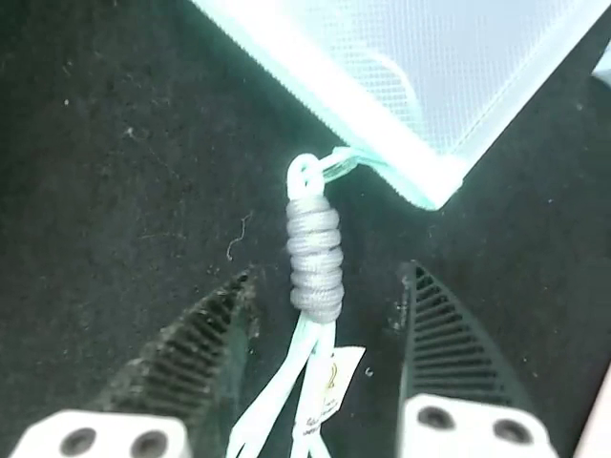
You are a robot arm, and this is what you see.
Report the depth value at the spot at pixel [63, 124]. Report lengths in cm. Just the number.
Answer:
13.7
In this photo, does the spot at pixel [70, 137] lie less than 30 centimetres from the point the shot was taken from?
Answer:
yes
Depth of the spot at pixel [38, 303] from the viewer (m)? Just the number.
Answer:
0.143
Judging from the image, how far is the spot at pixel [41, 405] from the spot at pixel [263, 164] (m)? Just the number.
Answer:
0.111
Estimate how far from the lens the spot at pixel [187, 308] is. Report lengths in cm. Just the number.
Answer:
14.9
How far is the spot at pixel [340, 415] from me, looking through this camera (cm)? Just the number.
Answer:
15.9
